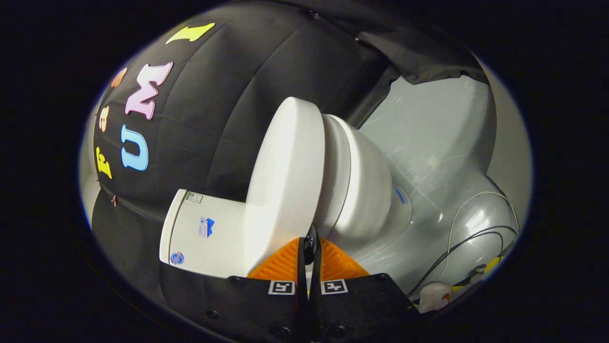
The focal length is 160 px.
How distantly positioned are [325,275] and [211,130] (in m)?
0.761

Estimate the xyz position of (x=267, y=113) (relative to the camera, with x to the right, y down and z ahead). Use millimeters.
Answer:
(-184, -327, 622)

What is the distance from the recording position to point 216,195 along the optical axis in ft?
2.775

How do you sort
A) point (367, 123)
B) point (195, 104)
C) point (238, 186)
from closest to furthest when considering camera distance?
point (195, 104)
point (367, 123)
point (238, 186)

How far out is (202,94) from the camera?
1.517 ft

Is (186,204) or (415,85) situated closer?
(186,204)

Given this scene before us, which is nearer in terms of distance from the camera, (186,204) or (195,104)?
(186,204)

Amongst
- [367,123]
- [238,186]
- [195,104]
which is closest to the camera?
[195,104]

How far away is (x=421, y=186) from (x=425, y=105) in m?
0.399

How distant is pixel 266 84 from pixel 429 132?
0.687 m

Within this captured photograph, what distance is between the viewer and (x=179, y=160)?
62.3cm

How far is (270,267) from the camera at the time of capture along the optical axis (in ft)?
0.293

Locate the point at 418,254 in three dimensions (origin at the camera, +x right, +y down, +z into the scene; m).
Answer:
(0.371, 0.295, 0.365)

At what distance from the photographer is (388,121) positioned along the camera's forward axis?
23.85 inches

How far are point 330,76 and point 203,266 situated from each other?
94.6 cm

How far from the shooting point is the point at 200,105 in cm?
49.4

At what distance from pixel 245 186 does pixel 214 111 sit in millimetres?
517

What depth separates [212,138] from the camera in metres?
0.621

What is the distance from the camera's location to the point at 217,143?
25.38 inches

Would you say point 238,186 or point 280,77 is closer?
point 280,77

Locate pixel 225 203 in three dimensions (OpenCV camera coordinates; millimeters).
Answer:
(-311, 110, 518)

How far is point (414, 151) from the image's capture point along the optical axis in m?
0.481

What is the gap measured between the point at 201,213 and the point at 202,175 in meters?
0.397
